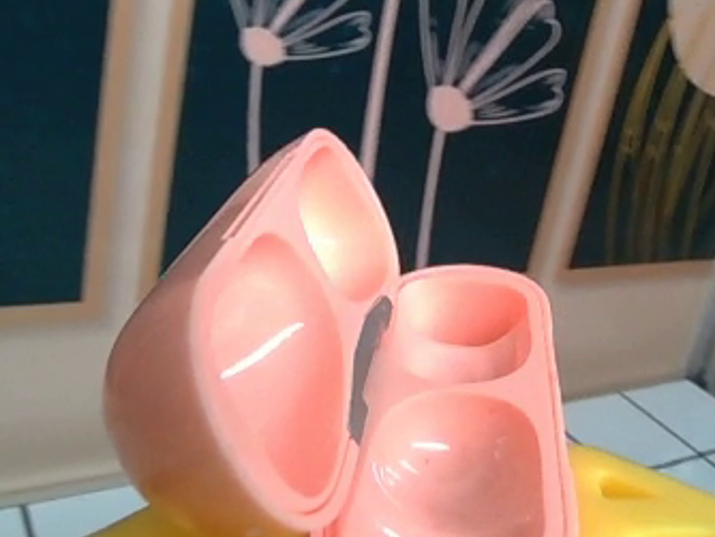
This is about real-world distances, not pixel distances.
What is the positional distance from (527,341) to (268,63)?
1.459ft

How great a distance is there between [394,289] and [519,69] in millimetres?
534

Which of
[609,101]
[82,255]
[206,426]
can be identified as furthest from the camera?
[609,101]

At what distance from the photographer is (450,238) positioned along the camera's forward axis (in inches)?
25.26

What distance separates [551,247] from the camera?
69.8 cm

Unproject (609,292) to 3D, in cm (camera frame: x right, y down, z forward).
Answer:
(23.0, 2.1, 76.1)

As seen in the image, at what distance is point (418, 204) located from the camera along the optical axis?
61.3 cm

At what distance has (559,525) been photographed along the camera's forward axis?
6.9cm

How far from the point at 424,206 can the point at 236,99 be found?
0.170m

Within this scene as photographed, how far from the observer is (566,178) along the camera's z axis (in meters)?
0.673

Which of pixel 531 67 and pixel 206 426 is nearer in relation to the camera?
pixel 206 426

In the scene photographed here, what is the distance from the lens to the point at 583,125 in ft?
2.153

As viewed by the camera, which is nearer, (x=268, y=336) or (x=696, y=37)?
(x=268, y=336)

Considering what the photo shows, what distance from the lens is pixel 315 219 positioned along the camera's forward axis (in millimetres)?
97

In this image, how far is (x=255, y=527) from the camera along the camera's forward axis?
0.217 ft

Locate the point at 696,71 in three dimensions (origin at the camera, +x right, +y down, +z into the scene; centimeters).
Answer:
(29.2, -16.9, 69.3)

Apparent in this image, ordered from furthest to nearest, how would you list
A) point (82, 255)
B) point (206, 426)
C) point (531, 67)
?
point (531, 67) → point (82, 255) → point (206, 426)

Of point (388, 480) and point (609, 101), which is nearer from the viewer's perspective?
point (388, 480)

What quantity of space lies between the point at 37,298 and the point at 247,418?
18.85 inches

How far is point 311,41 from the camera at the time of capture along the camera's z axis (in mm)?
519

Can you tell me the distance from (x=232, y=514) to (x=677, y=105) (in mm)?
714

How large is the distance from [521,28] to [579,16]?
5.5 cm

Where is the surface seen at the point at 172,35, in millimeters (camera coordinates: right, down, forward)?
(-104, -132, 479)
